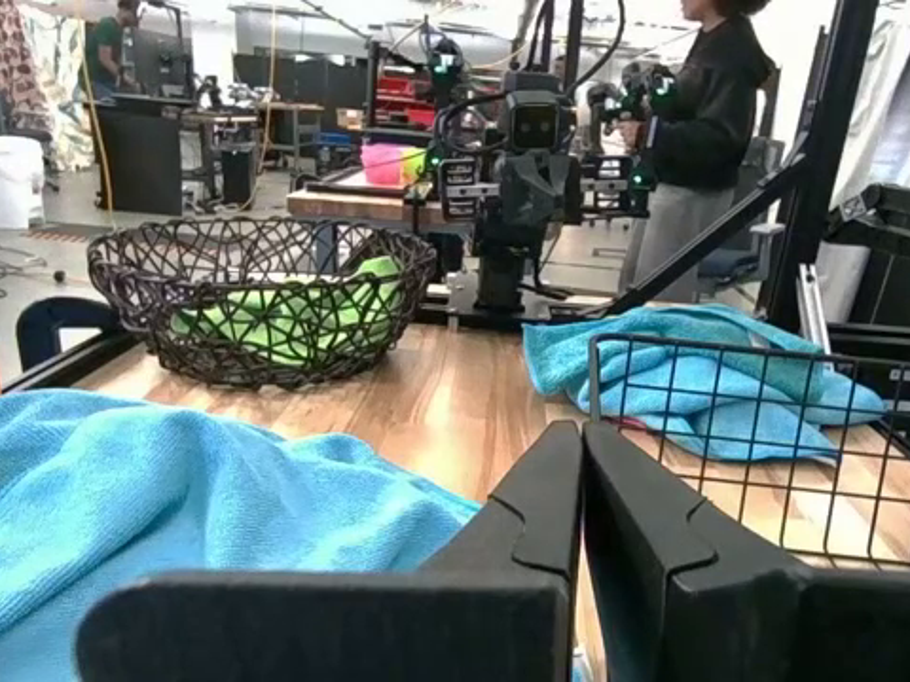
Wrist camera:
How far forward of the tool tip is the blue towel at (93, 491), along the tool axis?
15.1 centimetres.

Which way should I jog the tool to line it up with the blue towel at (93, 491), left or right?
Left.

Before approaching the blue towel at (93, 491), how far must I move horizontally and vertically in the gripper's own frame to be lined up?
21.8 centimetres left; 10.8 centimetres down.

